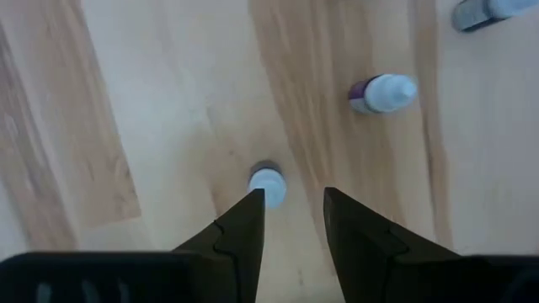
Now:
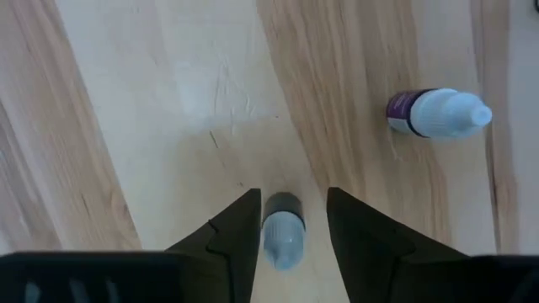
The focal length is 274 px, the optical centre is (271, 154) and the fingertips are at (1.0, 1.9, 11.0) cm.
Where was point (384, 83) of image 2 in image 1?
[348, 74]
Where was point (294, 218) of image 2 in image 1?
[277, 172]
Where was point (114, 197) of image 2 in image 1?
[118, 163]
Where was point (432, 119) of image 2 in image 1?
[379, 95]
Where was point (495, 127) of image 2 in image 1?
[430, 109]
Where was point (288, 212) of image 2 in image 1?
[270, 169]
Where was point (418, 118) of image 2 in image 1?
[370, 96]
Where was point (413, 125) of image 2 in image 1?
[367, 102]
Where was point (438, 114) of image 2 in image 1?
[382, 92]
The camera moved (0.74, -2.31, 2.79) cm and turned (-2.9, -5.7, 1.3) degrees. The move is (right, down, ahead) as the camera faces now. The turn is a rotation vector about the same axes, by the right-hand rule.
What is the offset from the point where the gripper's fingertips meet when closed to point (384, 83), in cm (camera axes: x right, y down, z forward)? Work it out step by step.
In image 1: (348, 74)
Lens distortion: small
With the camera's turn undone = (348, 74) rotated by (2.9, 5.7, -1.3) degrees = (378, 54)
Disparity in y = 54 - 83 = -29 px
Pixels from centre = 54 - 154 = -100 px
Depth = (focal length · move down - pixels from centre · move ahead) / disparity = (274 · (-2.31) - (-100) · 2.79) / (-29) = (-632.94 - (-279)) / (-29) = -353.94 / (-29) = 12.2 cm
Right of the camera = (x - centre x) · depth / focal length = (384 - 271) · 12.2 / 274 = 5.0 cm
Down from the camera = (y - centre y) · depth / focal length = (83 - 154) · 12.2 / 274 = -3.2 cm
Offset = (right, down, depth) - fingertips = (5.0, -3.2, 12.2) - (1.0, 1.9, 11.0) = (4.0, -5.1, 1.2) cm
Would closing now pinch that exact spot? no
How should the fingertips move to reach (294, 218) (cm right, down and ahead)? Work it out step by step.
In image 1: (277, 172)
Lens distortion: small
With the camera's turn undone = (277, 172) rotated by (2.9, 5.7, -1.3) degrees = (305, 158)
Disparity in y = 158 - 218 = -60 px
Pixels from centre = 158 - 154 = 4 px
Depth = (focal length · move down - pixels from centre · move ahead) / disparity = (274 · (-2.31) - 4 · 2.79) / (-60) = (-632.94 - 11.16) / (-60) = -644.1 / (-60) = 10.7 cm
Right of the camera = (x - centre x) · depth / focal length = (294 - 271) · 10.7 / 274 = 0.9 cm
Down from the camera = (y - centre y) · depth / focal length = (218 - 154) · 10.7 / 274 = 2.5 cm
Offset = (right, down, depth) - fingertips = (0.9, 2.5, 10.7) - (1.0, 1.9, 11.0) = (-0.1, 0.6, -0.3) cm
Would closing now pinch that exact spot? yes
